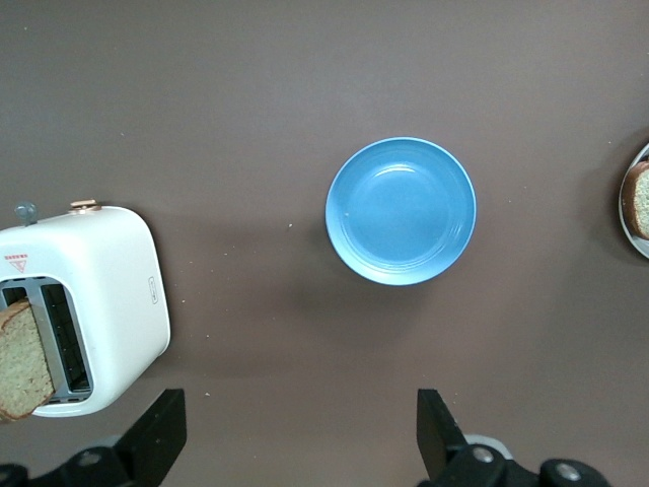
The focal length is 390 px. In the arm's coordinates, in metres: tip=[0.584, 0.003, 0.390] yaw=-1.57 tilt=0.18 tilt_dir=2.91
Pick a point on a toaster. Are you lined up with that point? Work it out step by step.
Toaster: at (84, 266)
Spot straight below the gripper: (331, 220)
Error right in the image ≈ -0.255 m
Error up in the image ≈ -0.018 m
Image right, in the arm's axes = (cos(yaw), sin(yaw)) = (cos(-1.57), sin(-1.57)) = (0.001, -1.000)
Image up, in the arm's axes = (-sin(yaw), cos(yaw)) = (1.000, 0.001)
Move = error right × image right + error up × image up = -0.255 × (0.001, -1.000) + (-0.018) × (1.000, 0.001) = (-0.018, 0.255) m
Target = tip + move = (0.584, 0.003) + (-0.018, 0.255) = (0.566, 0.258) m
Distance to move = √((-0.018)² + 0.255²) = 0.256 m
Lined up (within 0.02 m)? 0.256 ≥ 0.02, so no
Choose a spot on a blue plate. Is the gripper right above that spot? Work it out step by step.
Blue plate: at (400, 213)
Spot straight below the gripper: (331, 220)
Error right in the image ≈ 0.094 m
Error up in the image ≈ 0.006 m
Image right, in the arm's axes = (cos(yaw), sin(yaw)) = (cos(-1.57), sin(-1.57)) = (0.001, -1.000)
Image up, in the arm's axes = (-sin(yaw), cos(yaw)) = (1.000, 0.001)
Move = error right × image right + error up × image up = 0.094 × (0.001, -1.000) + 0.006 × (1.000, 0.001) = (0.006, -0.094) m
Target = tip + move = (0.584, 0.003) + (0.006, -0.094) = (0.590, -0.091) m
Distance to move = √(0.006² + (-0.094)²) = 0.094 m
Lined up (within 0.02 m)? 0.094 ≥ 0.02, so no
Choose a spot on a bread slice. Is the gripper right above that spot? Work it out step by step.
Bread slice: at (25, 380)
Spot straight below the gripper: (331, 220)
Error right in the image ≈ -0.314 m
Error up in the image ≈ -0.131 m
Image right, in the arm's axes = (cos(yaw), sin(yaw)) = (cos(-1.57), sin(-1.57)) = (0.001, -1.000)
Image up, in the arm's axes = (-sin(yaw), cos(yaw)) = (1.000, 0.001)
Move = error right × image right + error up × image up = -0.314 × (0.001, -1.000) + (-0.131) × (1.000, 0.001) = (-0.131, 0.314) m
Target = tip + move = (0.584, 0.003) + (-0.131, 0.314) = (0.453, 0.317) m
Distance to move = √((-0.131)² + 0.314²) = 0.340 m
Lined up (within 0.02 m)? 0.340 ≥ 0.02, so no
